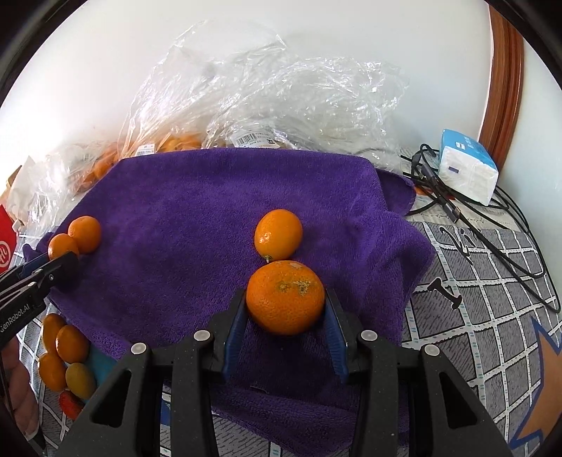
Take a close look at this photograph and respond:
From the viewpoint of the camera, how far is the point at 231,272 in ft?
0.483

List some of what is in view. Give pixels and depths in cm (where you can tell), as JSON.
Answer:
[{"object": "small oval orange fruit", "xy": [278, 234], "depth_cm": 13.8}, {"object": "tissue pack", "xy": [467, 169]}]

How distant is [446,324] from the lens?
0.348ft

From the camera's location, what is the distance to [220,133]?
24.3cm

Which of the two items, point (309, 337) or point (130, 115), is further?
point (130, 115)

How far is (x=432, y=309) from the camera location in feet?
0.385

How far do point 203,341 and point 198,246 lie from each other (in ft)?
0.351

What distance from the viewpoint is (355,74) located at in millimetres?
188

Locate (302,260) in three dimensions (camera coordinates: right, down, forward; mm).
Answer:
(12, 14, 149)

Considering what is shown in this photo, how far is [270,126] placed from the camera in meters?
0.229

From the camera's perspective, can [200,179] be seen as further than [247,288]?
Yes

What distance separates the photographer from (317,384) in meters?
0.094

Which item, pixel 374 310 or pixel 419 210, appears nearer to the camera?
pixel 374 310

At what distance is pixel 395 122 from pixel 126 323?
0.446 metres

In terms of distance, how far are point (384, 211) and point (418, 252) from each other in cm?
3.7

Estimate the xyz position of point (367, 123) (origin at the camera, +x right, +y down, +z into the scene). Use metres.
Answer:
(0.111, -0.158, 0.250)

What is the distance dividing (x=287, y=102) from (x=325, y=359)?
284mm

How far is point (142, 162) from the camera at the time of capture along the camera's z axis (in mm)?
226
